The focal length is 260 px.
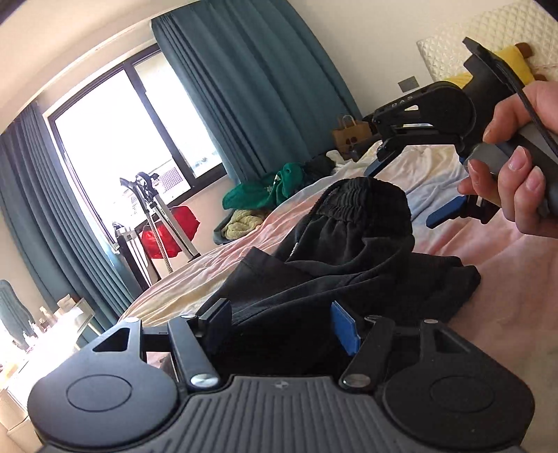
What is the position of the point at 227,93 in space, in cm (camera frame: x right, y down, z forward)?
(-41.0, -111.3, 168.5)

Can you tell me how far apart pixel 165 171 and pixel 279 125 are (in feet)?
3.189

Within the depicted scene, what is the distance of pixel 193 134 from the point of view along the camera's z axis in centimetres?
186.7

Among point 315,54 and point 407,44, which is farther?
point 315,54

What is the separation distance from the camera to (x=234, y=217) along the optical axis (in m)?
1.694

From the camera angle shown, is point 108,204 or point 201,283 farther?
point 108,204

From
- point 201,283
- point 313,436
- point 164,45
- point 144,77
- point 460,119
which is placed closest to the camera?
point 313,436

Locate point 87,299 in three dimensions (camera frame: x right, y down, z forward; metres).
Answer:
(-1.516, 0.437, 1.581)

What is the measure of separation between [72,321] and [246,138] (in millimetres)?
1825

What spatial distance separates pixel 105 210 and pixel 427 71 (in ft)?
8.676

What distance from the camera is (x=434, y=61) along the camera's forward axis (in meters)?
1.058

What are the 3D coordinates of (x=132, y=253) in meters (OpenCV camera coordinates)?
(-0.735, 0.053, 1.126)

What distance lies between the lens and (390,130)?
17.2cm

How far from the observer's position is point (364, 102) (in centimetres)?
201.3

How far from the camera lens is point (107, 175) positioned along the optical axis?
1761mm

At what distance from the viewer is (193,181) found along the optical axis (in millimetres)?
1920

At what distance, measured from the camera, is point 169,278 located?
2.321 feet

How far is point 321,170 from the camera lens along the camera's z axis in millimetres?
1524

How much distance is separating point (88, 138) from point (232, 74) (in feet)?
4.437

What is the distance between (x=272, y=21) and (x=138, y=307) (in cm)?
239.9

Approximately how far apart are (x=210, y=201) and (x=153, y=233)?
2.406 feet

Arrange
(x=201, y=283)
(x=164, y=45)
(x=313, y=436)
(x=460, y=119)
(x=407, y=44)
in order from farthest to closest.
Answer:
(x=164, y=45) → (x=407, y=44) → (x=201, y=283) → (x=460, y=119) → (x=313, y=436)

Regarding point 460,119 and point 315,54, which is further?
point 315,54
